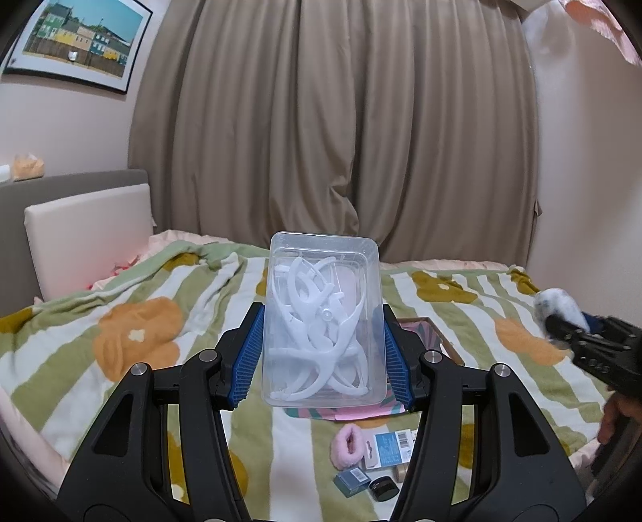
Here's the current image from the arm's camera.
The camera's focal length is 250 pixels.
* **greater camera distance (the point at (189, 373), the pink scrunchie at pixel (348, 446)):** the pink scrunchie at pixel (348, 446)
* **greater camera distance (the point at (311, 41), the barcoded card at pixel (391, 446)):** the point at (311, 41)
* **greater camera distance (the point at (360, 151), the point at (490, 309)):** the point at (360, 151)
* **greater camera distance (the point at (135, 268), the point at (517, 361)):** the point at (135, 268)
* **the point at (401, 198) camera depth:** 110 centimeters
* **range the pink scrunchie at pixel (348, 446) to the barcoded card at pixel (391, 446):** 7 centimeters
